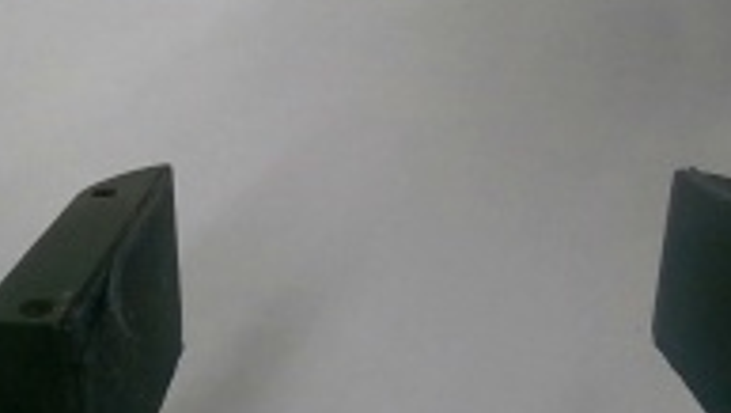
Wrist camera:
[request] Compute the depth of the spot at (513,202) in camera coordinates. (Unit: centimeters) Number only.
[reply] 19.7
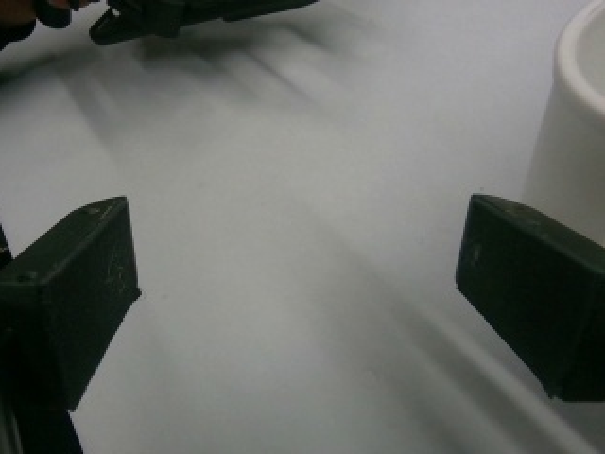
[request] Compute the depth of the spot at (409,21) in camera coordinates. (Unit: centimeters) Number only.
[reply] 24.0
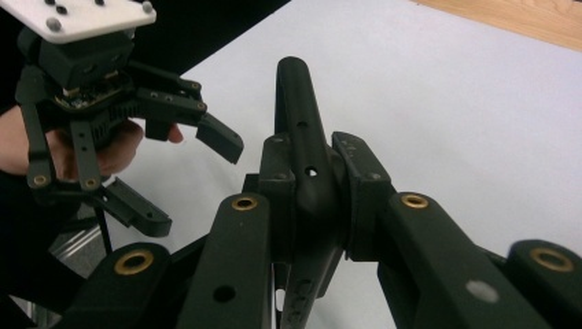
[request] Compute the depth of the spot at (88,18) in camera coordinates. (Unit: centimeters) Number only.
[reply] 16.2
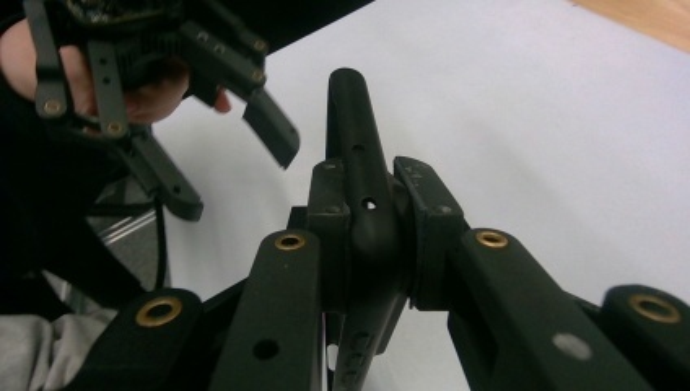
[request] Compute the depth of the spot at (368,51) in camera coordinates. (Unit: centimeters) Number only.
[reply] 44.4
